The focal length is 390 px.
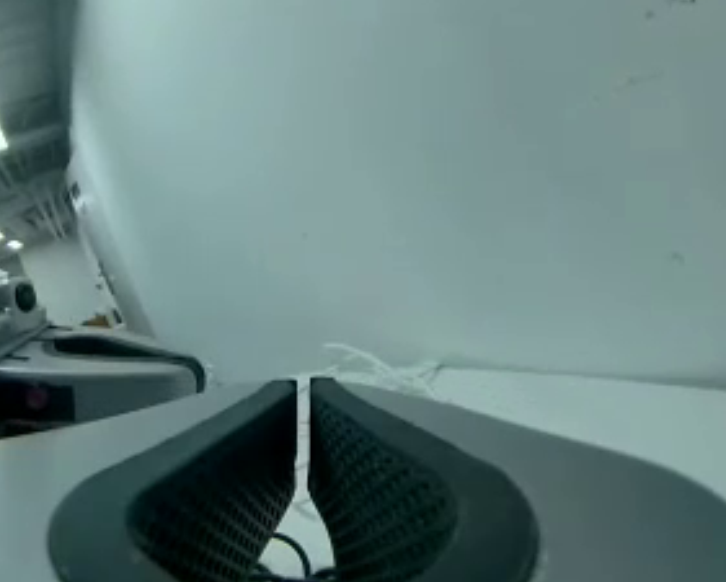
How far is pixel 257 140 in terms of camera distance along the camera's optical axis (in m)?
0.613

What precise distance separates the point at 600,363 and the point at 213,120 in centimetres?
73.9

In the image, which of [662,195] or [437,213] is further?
[437,213]

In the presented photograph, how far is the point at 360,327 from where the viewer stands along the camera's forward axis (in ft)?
2.175

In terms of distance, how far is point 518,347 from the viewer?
1.476 ft

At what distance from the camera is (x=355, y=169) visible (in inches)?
19.13

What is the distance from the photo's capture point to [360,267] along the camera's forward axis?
0.584 meters

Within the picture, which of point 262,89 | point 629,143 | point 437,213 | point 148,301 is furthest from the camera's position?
point 148,301

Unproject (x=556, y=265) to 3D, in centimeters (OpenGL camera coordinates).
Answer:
(18.5, 1.9, -36.5)

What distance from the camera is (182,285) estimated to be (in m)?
1.454

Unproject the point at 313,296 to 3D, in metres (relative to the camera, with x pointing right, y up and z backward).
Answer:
(-0.090, -0.011, -0.726)

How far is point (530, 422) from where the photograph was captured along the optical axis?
0.386 meters

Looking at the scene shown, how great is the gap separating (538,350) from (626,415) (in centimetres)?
11.7

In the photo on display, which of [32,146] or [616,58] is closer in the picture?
[616,58]

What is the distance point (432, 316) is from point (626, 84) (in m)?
0.351

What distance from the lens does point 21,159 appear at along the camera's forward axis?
2.536 metres

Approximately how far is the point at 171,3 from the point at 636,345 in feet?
3.052

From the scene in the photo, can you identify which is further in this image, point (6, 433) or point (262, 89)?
point (262, 89)

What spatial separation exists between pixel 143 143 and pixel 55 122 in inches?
92.67

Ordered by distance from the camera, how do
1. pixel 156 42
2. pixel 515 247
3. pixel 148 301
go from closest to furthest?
pixel 515 247
pixel 156 42
pixel 148 301

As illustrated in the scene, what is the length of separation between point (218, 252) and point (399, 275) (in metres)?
0.639

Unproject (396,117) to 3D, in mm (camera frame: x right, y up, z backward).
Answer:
(41, 186, -400)

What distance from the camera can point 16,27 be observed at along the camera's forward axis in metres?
1.312
